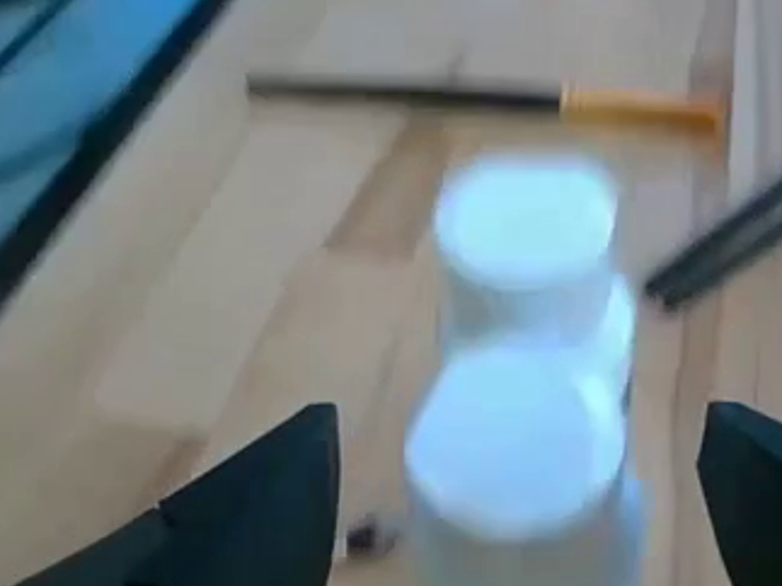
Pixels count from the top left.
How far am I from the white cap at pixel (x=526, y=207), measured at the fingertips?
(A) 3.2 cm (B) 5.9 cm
(A) 3.2 cm
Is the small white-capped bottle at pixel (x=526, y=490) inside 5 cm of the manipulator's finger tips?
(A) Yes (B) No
(A) Yes
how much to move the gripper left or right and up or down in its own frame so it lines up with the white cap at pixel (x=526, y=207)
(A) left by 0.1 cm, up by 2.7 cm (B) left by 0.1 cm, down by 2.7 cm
(A) left by 0.1 cm, up by 2.7 cm
